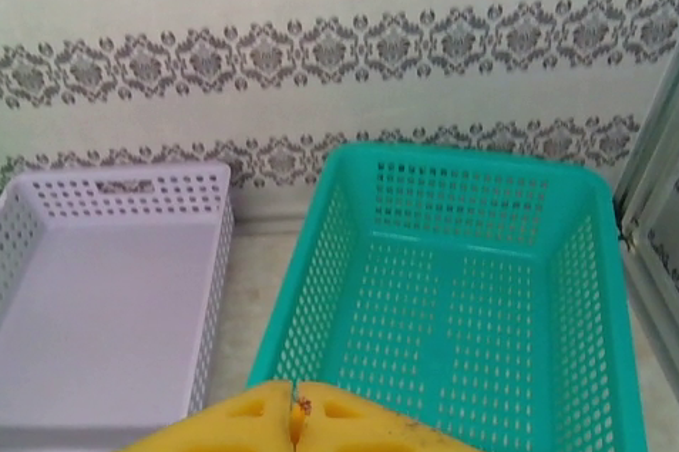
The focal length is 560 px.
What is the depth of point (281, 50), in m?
0.53
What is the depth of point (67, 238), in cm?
66.6
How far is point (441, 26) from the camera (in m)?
0.51
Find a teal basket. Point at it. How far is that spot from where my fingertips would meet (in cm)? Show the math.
Where the fingertips would meet: at (297, 411), depth ≈ 9.3 cm
Teal basket: at (453, 293), depth ≈ 56.0 cm
Forward = object depth - fingertip depth = 56.0 - 9.3 = 46.7 cm
Right of the fingertips ≈ 15.9 cm
Down from the fingertips ≈ 5.8 cm
Distance = √(forward² + right² + down²) = √(46.7² + 15.9² + 5.8²) = 49.7 cm
